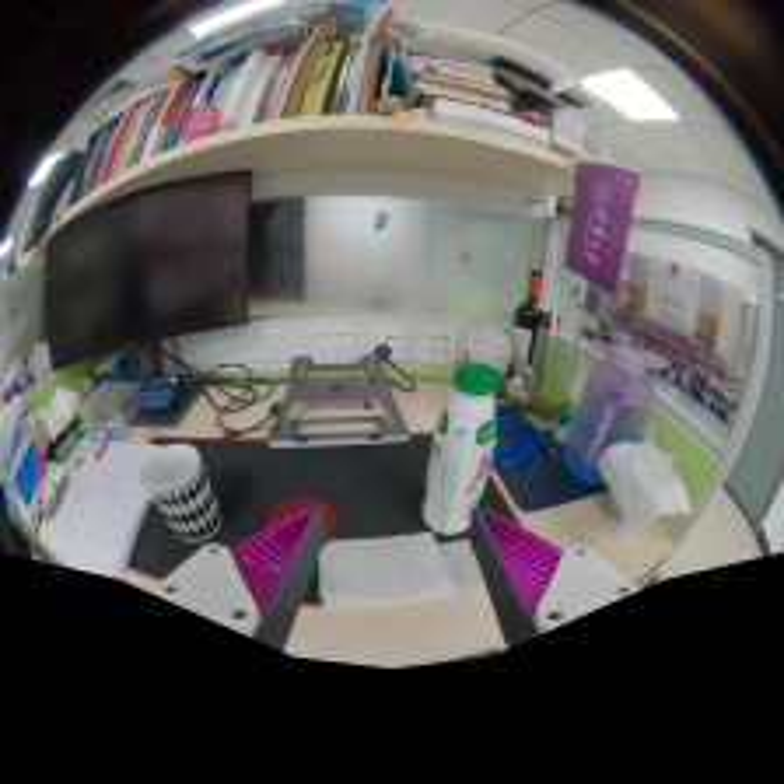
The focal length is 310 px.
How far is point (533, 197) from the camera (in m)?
0.583
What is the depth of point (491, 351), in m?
0.632
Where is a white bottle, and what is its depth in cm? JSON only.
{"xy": [460, 456], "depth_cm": 26.9}
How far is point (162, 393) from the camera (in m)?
0.514
